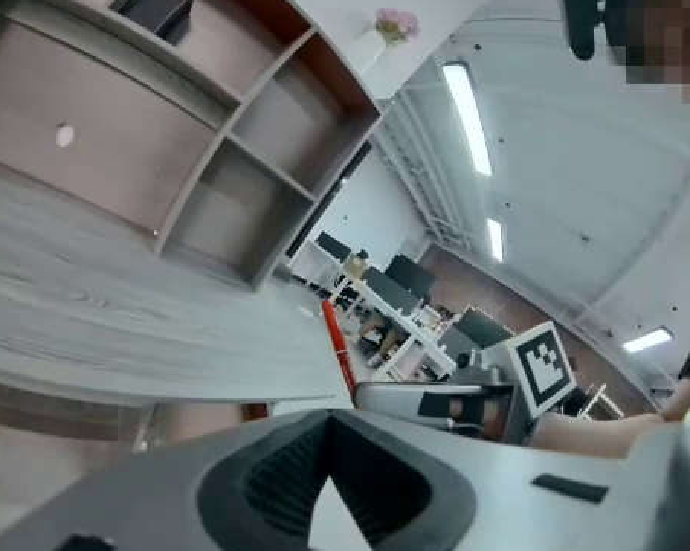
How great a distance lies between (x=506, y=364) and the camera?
0.162 m

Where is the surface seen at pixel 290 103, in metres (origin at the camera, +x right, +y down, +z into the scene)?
(-0.120, -0.408, 0.470)

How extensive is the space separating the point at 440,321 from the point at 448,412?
8.085 ft

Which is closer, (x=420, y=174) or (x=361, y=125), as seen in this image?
(x=361, y=125)

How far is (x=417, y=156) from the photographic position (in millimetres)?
3762

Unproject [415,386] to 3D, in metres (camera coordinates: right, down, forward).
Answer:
(0.055, 0.084, 0.160)

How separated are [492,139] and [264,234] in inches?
115.92

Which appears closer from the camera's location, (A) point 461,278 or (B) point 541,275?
(B) point 541,275

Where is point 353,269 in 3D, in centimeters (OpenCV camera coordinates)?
(12.1, -8.9, 326.7)

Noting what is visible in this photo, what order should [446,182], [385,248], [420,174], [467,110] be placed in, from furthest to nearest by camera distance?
[385,248] > [420,174] > [446,182] > [467,110]

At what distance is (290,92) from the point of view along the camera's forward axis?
45.5cm

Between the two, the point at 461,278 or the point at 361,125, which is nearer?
the point at 361,125

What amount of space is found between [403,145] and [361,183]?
1074mm

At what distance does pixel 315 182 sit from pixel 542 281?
5603mm

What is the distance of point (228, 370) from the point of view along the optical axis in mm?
245

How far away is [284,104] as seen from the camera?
0.464 meters

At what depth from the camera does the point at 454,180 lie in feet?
11.922

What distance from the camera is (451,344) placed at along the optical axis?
2.038m

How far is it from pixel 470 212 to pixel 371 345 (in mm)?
3166

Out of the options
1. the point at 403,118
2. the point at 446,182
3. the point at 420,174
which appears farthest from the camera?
the point at 420,174

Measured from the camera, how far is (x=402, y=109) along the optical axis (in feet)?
8.862

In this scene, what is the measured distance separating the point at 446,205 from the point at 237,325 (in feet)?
16.037

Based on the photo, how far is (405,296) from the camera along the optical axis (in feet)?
8.618
